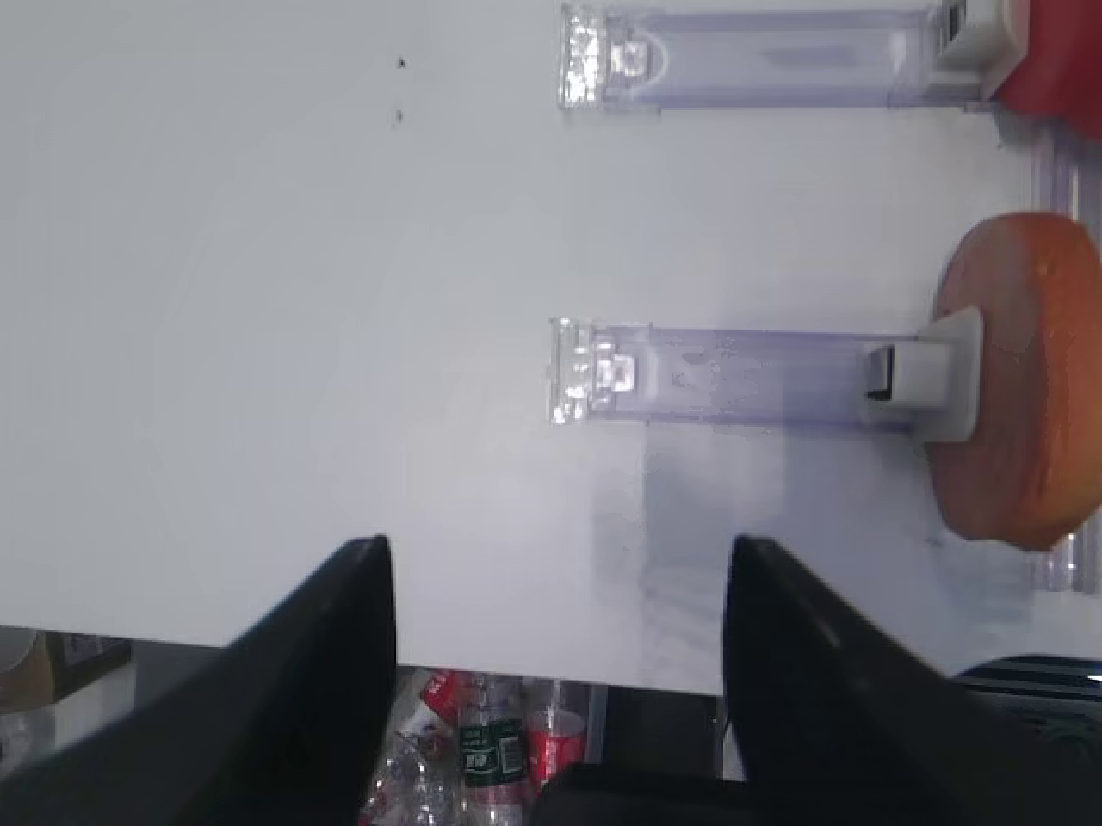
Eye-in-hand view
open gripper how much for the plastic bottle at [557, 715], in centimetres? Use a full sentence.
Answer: To fit around the plastic bottle at [557, 715], the fingers should spread 2.1 cm.
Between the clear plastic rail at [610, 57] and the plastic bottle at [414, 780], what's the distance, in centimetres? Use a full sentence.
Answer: Taking depth into account, the clear plastic rail at [610, 57] and the plastic bottle at [414, 780] are 27.8 cm apart.
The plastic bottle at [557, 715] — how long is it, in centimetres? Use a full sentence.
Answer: The longest side of the plastic bottle at [557, 715] is approximately 3.4 cm.
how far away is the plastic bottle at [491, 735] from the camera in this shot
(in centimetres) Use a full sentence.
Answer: The z-distance from the camera to the plastic bottle at [491, 735] is 31.6 cm.
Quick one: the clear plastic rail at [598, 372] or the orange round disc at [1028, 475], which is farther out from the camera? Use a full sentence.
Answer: Between the orange round disc at [1028, 475] and the clear plastic rail at [598, 372], the one lying at greater depth is the clear plastic rail.
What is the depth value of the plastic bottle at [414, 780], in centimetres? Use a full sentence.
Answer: Relative to the camera, the plastic bottle at [414, 780] sits at a depth of 31.7 cm.
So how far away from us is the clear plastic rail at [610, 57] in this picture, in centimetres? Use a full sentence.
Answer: Along the camera's viewing axis, the clear plastic rail at [610, 57] is 31.2 cm out.
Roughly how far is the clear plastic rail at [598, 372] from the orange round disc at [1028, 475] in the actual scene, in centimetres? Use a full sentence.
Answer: Between the clear plastic rail at [598, 372] and the orange round disc at [1028, 475], the distance is 14.4 cm.
